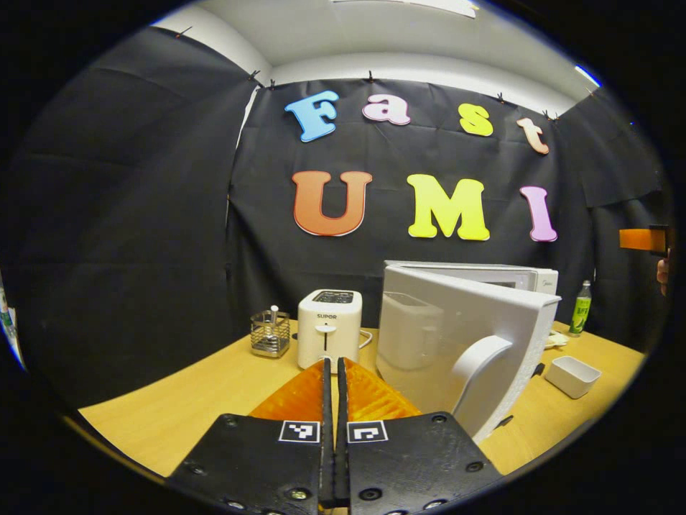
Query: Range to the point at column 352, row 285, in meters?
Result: 0.834 meters.
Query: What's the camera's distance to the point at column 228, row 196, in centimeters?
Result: 86.3 centimeters.
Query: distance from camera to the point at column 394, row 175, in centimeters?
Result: 84.4 centimeters.
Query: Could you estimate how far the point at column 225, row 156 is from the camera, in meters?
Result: 0.815 meters.
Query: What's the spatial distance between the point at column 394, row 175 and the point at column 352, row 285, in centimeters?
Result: 51.4 centimeters.
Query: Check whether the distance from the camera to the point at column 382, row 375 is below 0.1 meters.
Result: Nope.
